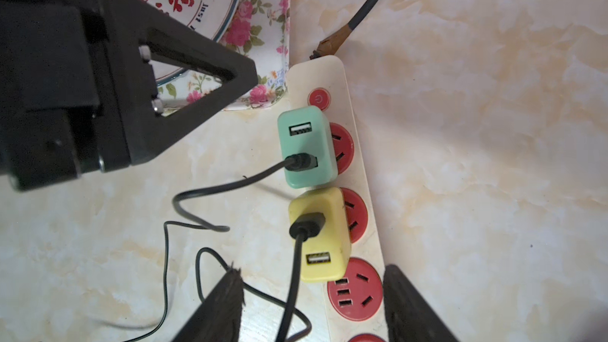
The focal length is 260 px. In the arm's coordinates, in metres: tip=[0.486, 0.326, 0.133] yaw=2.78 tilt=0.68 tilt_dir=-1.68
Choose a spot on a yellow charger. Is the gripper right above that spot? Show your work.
Yellow charger: at (323, 234)
Where the gripper would land: (327, 258)
Error right in the picture: about -0.002 m
Error up in the picture: about 0.011 m
Picture right, in the arm's axes = (cos(yaw), sin(yaw)) = (cos(2.78), sin(2.78)) = (-0.935, 0.354)
Picture up, in the arm's axes = (-sin(yaw), cos(yaw)) = (-0.354, -0.935)
Move = error right * picture right + error up * picture up = -0.002 * (-0.935, 0.354) + 0.011 * (-0.354, -0.935) = (-0.002, -0.011) m
Goal = tip + move = (0.486, 0.326) + (-0.002, -0.011) = (0.484, 0.315) m
Length of the move = sqrt((-0.002)^2 + (-0.011)^2) = 0.011 m
Lined up (within 0.02 m)? 0.011 < 0.02, so yes
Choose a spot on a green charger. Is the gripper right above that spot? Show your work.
Green charger: at (306, 148)
Where the gripper would land: (327, 258)
Error right in the picture: about -0.010 m
Error up in the picture: about 0.053 m
Picture right, in the arm's axes = (cos(yaw), sin(yaw)) = (cos(2.78), sin(2.78)) = (-0.935, 0.354)
Picture up, in the arm's axes = (-sin(yaw), cos(yaw)) = (-0.354, -0.935)
Move = error right * picture right + error up * picture up = -0.010 * (-0.935, 0.354) + 0.053 * (-0.354, -0.935) = (-0.009, -0.053) m
Goal = tip + move = (0.486, 0.326) + (-0.009, -0.053) = (0.477, 0.273) m
Length of the move = sqrt((-0.009)^2 + (-0.053)^2) = 0.054 m
Lined up (within 0.02 m)? 0.054 >= 0.02, so no
